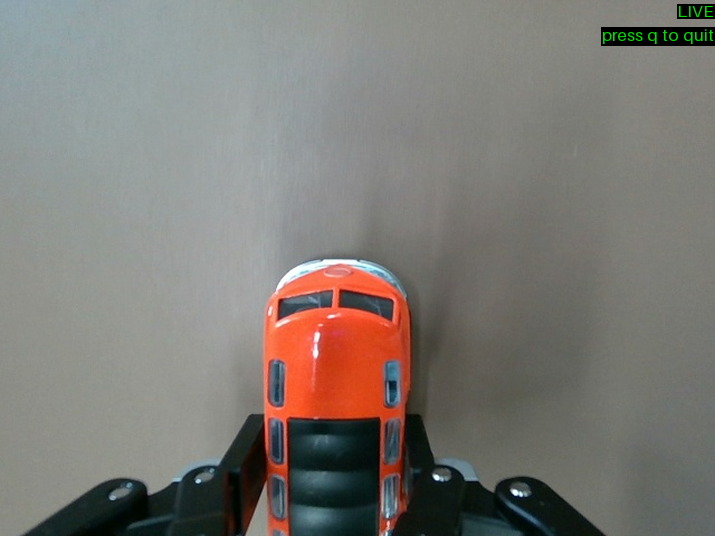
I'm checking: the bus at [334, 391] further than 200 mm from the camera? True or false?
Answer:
False.
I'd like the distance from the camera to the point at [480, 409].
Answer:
Approximately 168 mm.
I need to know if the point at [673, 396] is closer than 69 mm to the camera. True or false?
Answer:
False.
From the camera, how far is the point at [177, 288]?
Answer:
Approximately 164 mm.
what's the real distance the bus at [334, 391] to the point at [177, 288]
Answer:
Approximately 80 mm.
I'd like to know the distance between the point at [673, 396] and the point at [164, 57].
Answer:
Approximately 230 mm.
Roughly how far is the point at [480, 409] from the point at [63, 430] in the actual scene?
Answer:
Approximately 165 mm.
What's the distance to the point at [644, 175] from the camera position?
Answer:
Approximately 158 mm.
